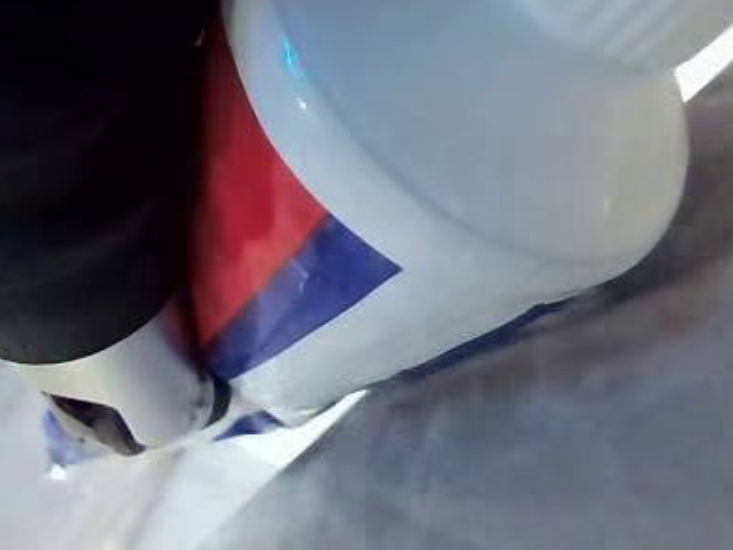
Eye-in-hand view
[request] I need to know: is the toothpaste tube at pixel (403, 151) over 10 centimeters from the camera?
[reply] No
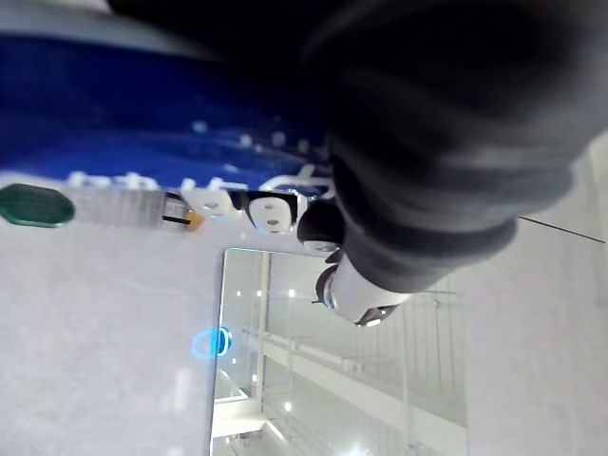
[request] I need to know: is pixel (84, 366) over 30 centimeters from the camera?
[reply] Yes
